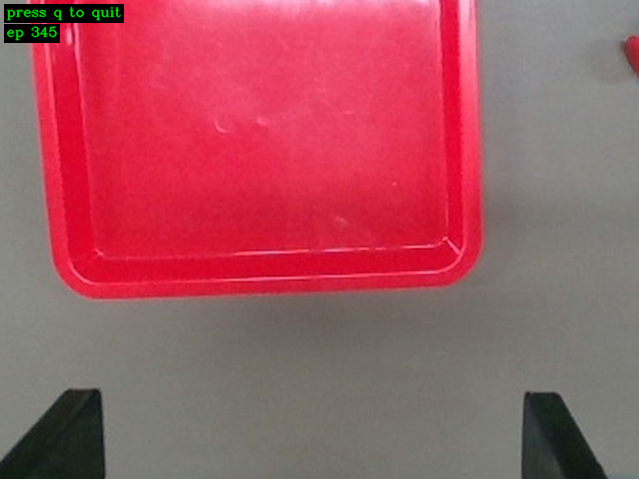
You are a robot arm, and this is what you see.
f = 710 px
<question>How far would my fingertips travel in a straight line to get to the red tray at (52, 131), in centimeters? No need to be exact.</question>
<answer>Distance from the claw tips to the red tray at (52, 131) is estimated at 45 cm.</answer>
